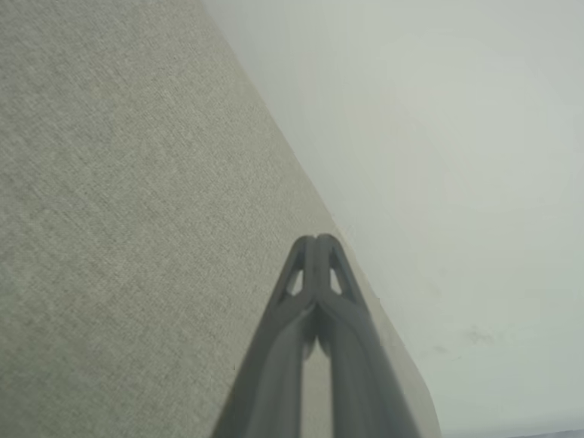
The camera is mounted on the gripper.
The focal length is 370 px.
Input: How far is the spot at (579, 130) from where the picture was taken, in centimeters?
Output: 54.2 cm.
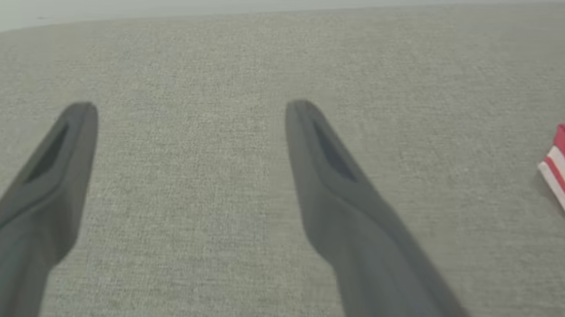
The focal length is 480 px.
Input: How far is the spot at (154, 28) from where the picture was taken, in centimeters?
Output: 43.7 cm.
